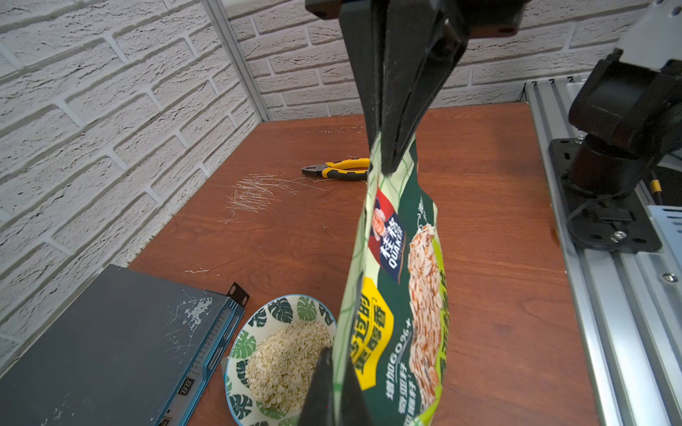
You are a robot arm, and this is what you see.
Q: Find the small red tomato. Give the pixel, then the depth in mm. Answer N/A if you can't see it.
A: N/A
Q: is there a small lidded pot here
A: no
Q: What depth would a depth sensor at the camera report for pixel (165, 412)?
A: approximately 248 mm
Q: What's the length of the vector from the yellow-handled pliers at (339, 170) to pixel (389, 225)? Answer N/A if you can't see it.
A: approximately 372 mm
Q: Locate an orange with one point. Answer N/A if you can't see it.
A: N/A
